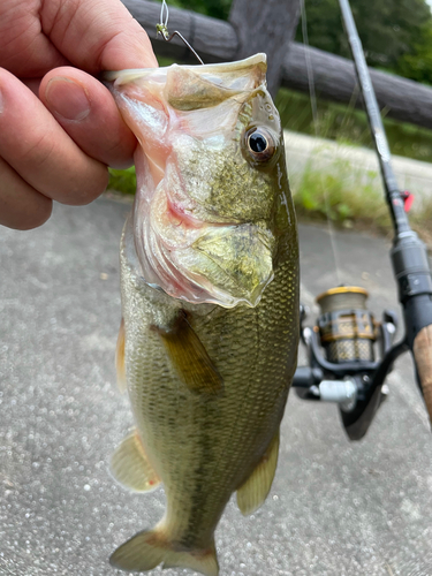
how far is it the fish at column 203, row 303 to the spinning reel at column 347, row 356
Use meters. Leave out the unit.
0.197
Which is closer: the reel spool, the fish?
fish
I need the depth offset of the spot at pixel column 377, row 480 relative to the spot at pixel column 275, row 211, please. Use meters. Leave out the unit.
0.245
